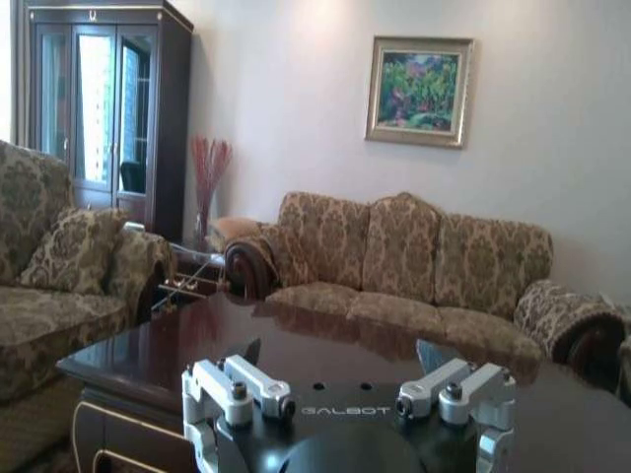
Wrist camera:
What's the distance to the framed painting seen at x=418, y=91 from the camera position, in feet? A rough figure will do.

Looks like 9ft.

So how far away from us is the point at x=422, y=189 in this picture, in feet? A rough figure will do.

I'd estimate 9ft.

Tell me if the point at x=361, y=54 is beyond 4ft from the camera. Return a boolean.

true

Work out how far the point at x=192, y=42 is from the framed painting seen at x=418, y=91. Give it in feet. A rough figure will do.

It comes to 7ft.

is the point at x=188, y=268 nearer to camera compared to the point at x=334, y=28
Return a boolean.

true

